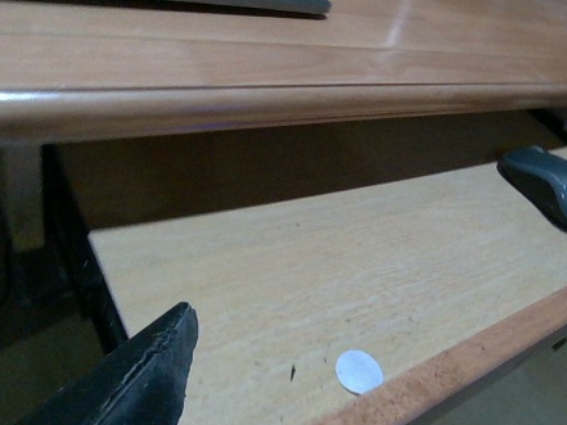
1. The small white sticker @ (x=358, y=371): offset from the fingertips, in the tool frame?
0.8 centimetres left, then 11.7 centimetres down, then 9.9 centimetres forward.
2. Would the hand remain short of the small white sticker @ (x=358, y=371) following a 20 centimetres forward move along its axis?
No.
